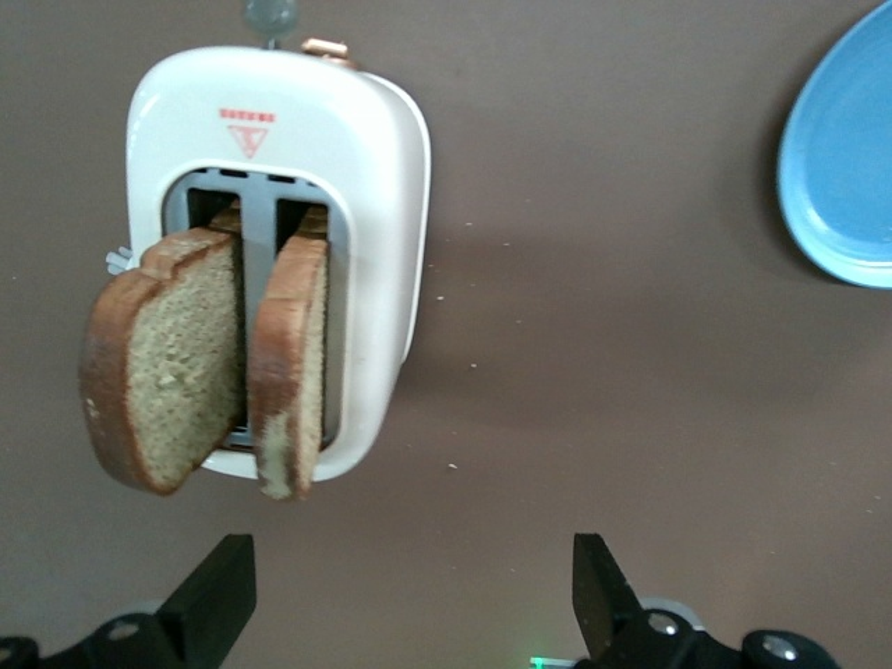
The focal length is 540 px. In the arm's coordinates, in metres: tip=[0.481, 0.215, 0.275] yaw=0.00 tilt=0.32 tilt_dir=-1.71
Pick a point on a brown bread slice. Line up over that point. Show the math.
Brown bread slice: pixel (162, 358)
Where the gripper would land: (453, 278)
Gap right in the picture ≈ -0.108 m
Gap up in the picture ≈ 0.031 m (measured parallel to the ground, though from here the point appears below the landing spot)
Picture right, in the arm's axes = (cos(yaw), sin(yaw)) = (cos(0.00), sin(0.00)) = (1.000, 0.000)
Picture up, in the arm's axes = (-sin(yaw), cos(yaw)) = (0.000, 1.000)
Move = gap right × picture right + gap up × picture up = -0.108 × (1.000, 0.000) + 0.031 × (0.000, 1.000) = (-0.108, 0.031) m
Goal = tip + move = (0.481, 0.215) + (-0.108, 0.031) = (0.373, 0.246) m
Distance to move = √((-0.108)² + 0.031²) = 0.112 m
Already lined up (within 0.02 m)? 0.112 ≥ 0.02, so no
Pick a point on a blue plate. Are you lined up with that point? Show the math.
Blue plate: pixel (834, 174)
Where the gripper would land: (453, 278)
Gap right in the picture ≈ 0.272 m
Gap up in the picture ≈ 0.075 m
Picture right, in the arm's axes = (cos(yaw), sin(yaw)) = (cos(0.00), sin(0.00)) = (1.000, 0.000)
Picture up, in the arm's axes = (-sin(yaw), cos(yaw)) = (0.000, 1.000)
Move = gap right × picture right + gap up × picture up = 0.272 × (1.000, 0.000) + 0.075 × (0.000, 1.000) = (0.272, 0.075) m
Goal = tip + move = (0.481, 0.215) + (0.272, 0.075) = (0.753, 0.290) m
Distance to move = √(0.272² + 0.075²) = 0.282 m
Lined up (within 0.02 m)? 0.282 ≥ 0.02, so no
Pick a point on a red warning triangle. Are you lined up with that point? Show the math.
Red warning triangle: pixel (248, 138)
Where the gripper would land: (453, 278)
Gap right in the picture ≈ -0.081 m
Gap up in the picture ≈ 0.112 m
Picture right, in the arm's axes = (cos(yaw), sin(yaw)) = (cos(0.00), sin(0.00)) = (1.000, 0.000)
Picture up, in the arm's axes = (-sin(yaw), cos(yaw)) = (0.000, 1.000)
Move = gap right × picture right + gap up × picture up = -0.081 × (1.000, 0.000) + 0.112 × (0.000, 1.000) = (-0.081, 0.112) m
Goal = tip + move = (0.481, 0.215) + (-0.081, 0.112) = (0.400, 0.327) m
Distance to move = √((-0.081)² + 0.112²) = 0.138 m
Lined up (within 0.02 m)? 0.138 ≥ 0.02, so no
